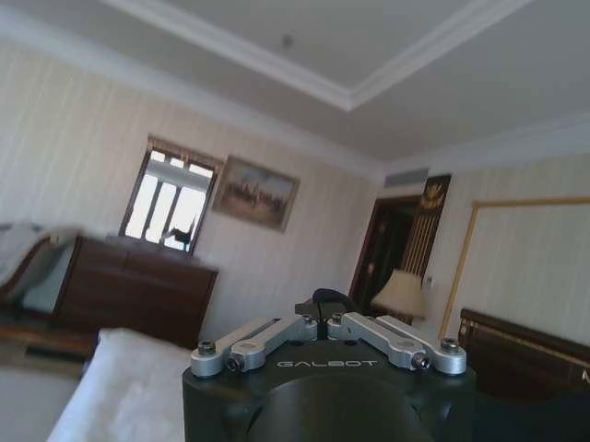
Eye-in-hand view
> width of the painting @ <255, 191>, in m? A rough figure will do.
0.77 meters
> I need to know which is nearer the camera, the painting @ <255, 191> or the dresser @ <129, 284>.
the dresser
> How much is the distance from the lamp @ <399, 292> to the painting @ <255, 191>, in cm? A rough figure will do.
177 centimeters
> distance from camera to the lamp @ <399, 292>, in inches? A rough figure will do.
108 inches
